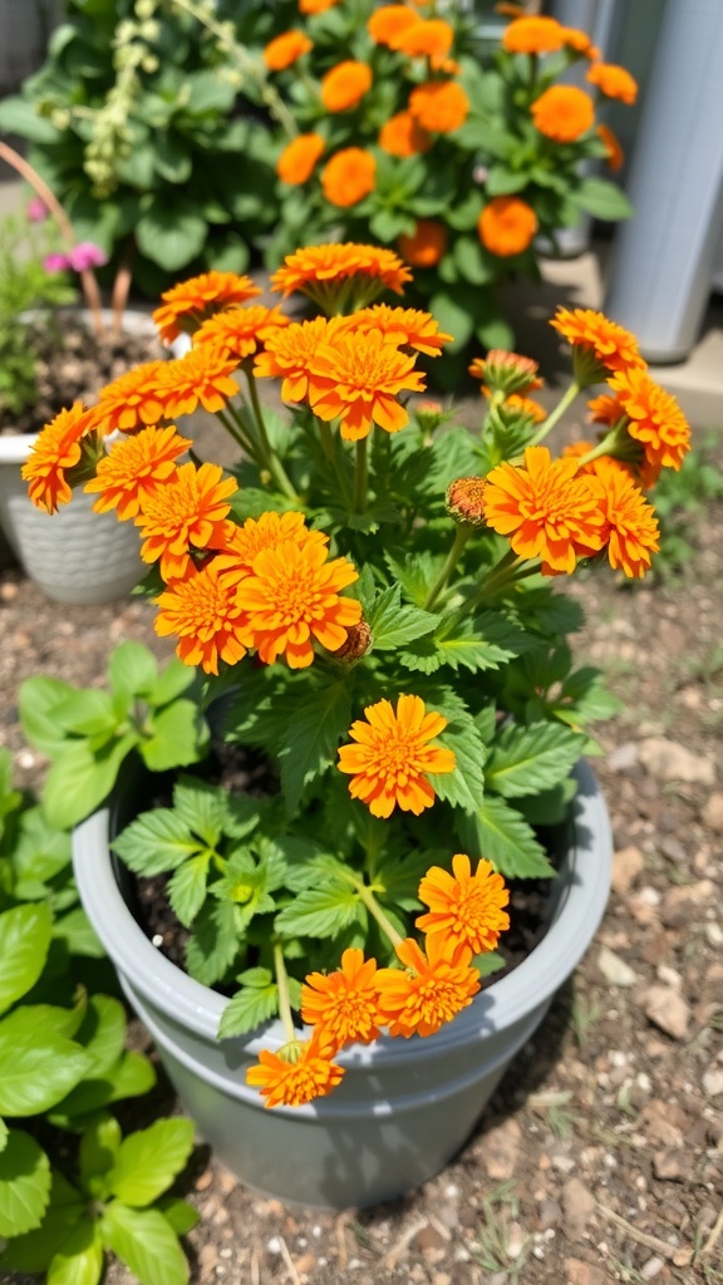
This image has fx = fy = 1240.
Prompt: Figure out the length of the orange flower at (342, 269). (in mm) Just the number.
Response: 59

